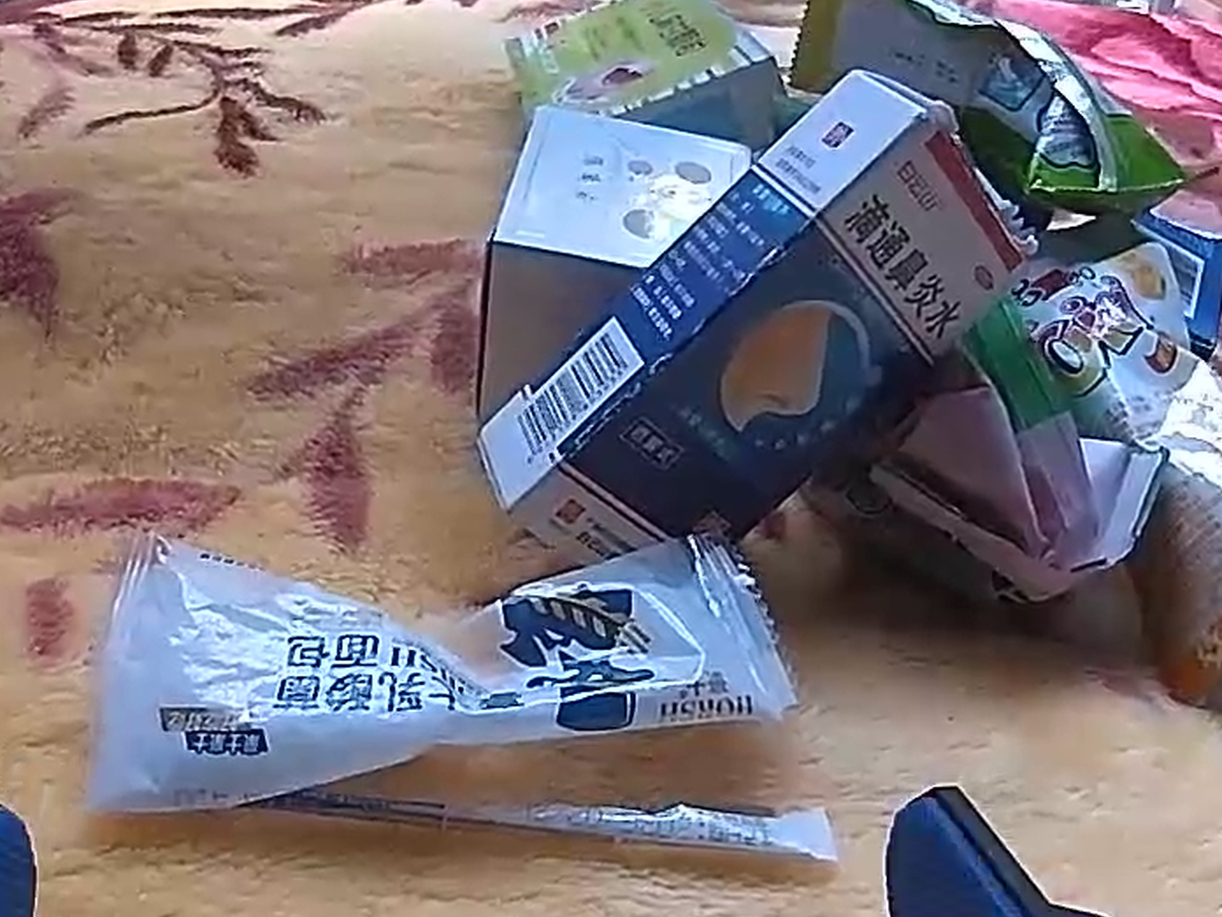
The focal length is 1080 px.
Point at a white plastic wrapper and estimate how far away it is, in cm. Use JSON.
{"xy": [439, 680], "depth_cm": 17.2}
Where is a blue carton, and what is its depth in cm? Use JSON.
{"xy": [748, 331], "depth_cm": 20.0}
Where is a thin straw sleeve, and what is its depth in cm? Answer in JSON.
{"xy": [564, 819], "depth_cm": 17.4}
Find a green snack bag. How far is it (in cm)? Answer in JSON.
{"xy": [984, 104], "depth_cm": 28.6}
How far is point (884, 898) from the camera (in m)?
0.168
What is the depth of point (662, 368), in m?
0.202
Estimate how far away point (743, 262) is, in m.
0.197
